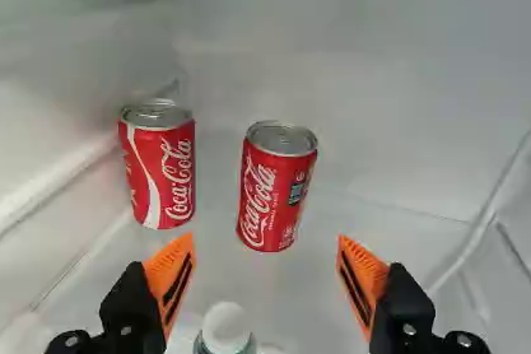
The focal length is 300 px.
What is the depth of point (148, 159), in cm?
23.1
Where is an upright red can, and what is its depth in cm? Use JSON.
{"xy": [276, 185], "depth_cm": 23.3}
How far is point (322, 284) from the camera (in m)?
0.43
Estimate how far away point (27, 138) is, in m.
0.18
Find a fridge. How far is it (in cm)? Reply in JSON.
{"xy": [395, 66], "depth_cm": 28.4}
